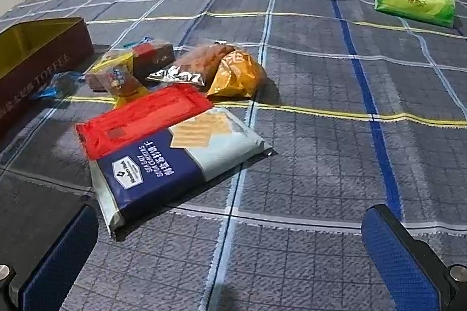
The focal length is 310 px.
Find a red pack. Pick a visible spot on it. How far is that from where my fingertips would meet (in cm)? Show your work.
Where the fingertips would meet: pixel (231, 200), depth ~ 12.9 cm
Red pack: pixel (177, 103), depth ~ 26.2 cm
Ahead = object depth - fingertip depth = 26.2 - 12.9 = 13.3 cm
Right of the fingertips ~ -4.4 cm
Down from the fingertips ~ -4.5 cm
Total distance = sqrt(ahead**2 + right**2 + down**2) = sqrt(13.3**2 + (-4.4)**2 + (-4.5)**2) = 14.7 cm
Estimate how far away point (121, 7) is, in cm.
54.7
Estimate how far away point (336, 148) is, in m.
0.22
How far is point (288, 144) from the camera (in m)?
0.23
